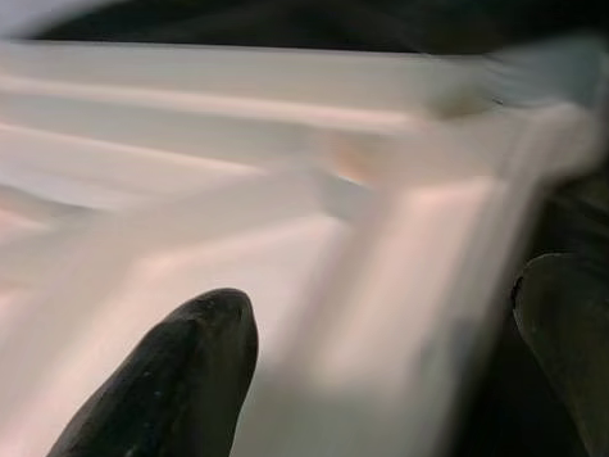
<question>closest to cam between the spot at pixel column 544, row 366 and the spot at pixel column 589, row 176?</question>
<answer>The spot at pixel column 544, row 366.</answer>
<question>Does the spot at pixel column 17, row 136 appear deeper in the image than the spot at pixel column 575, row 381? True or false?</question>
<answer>True.</answer>
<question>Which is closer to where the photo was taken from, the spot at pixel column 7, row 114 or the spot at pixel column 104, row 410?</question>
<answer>The spot at pixel column 104, row 410.</answer>
